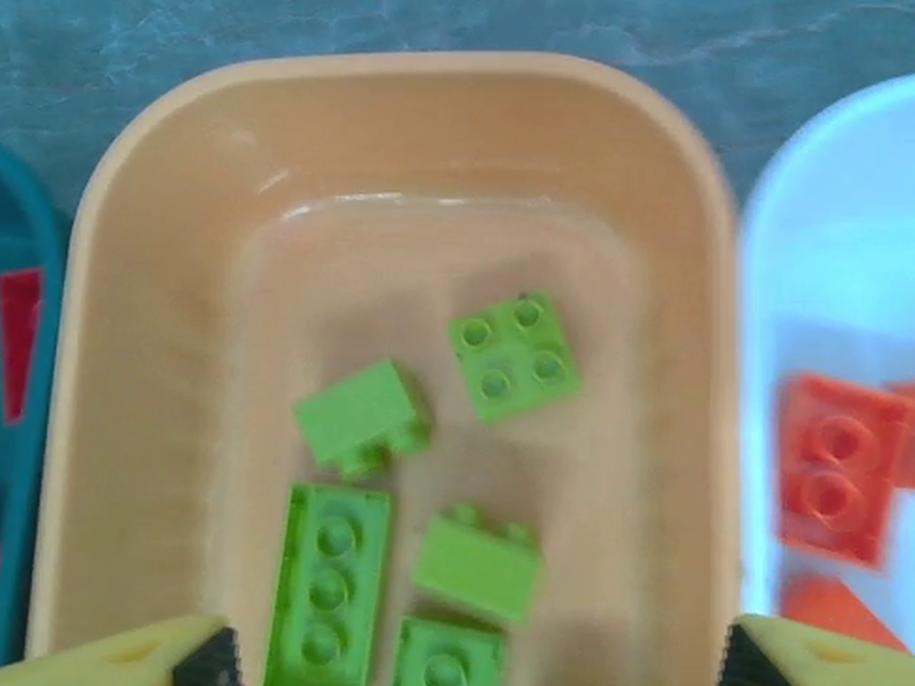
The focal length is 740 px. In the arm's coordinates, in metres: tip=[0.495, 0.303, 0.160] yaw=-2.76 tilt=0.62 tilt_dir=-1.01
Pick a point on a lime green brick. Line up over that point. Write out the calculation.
Lime green brick: at (513, 349)
Going straight down, the gripper lands at: (529, 566)
Error right in the picture ~ -0.004 m
Error up in the picture ~ 0.060 m
Picture right, in the arm's axes = (cos(yaw), sin(yaw)) = (cos(-2.76), sin(-2.76)) = (-0.928, -0.372)
Picture up, in the arm's axes = (-sin(yaw), cos(yaw)) = (0.372, -0.928)
Move = error right * picture right + error up * picture up = -0.004 * (-0.928, -0.372) + 0.060 * (0.372, -0.928) = (0.026, -0.054) m
Target = tip + move = (0.495, 0.303) + (0.026, -0.054) = (0.521, 0.249) m
Length of the move = sqrt(0.026**2 + (-0.054)**2) = 0.060 m
Lined up before moving (within 0.02 m)? 0.060 >= 0.02, so no
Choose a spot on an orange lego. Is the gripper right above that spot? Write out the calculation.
Orange lego: at (842, 434)
Going straight down, the gripper lands at: (529, 566)
Error right in the picture ~ 0.086 m
Error up in the picture ~ 0.034 m
Picture right, in the arm's axes = (cos(yaw), sin(yaw)) = (cos(-2.76), sin(-2.76)) = (-0.928, -0.372)
Picture up, in the arm's axes = (-sin(yaw), cos(yaw)) = (0.372, -0.928)
Move = error right * picture right + error up * picture up = 0.086 * (-0.928, -0.372) + 0.034 * (0.372, -0.928) = (-0.067, -0.064) m
Target = tip + move = (0.495, 0.303) + (-0.067, -0.064) = (0.428, 0.239) m
Length of the move = sqrt((-0.067)**2 + (-0.064)**2) = 0.093 m
Lined up (within 0.02 m)? 0.093 >= 0.02, so no
